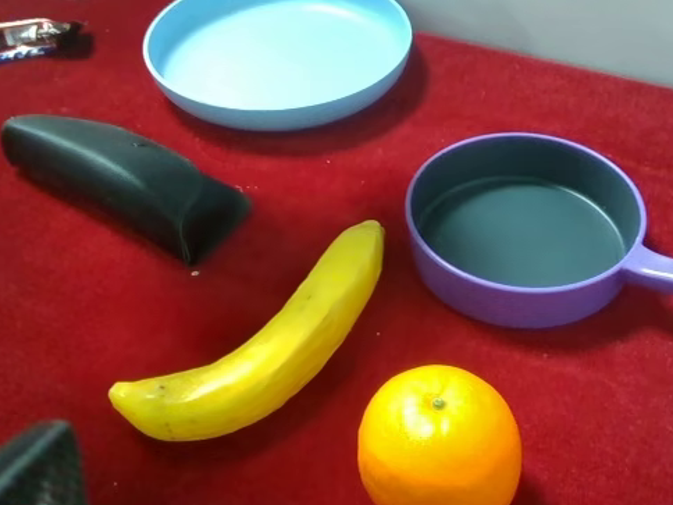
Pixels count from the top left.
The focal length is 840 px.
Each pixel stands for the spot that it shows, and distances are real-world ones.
Query: So how far is point (188,109) from point (152,309)?
Result: 6.6 in
Query: Find the distance between point (53,91) and the camera.
Result: 24.6 in
Query: How far away from the viewer does point (188,109) sit?
Result: 22.8 in
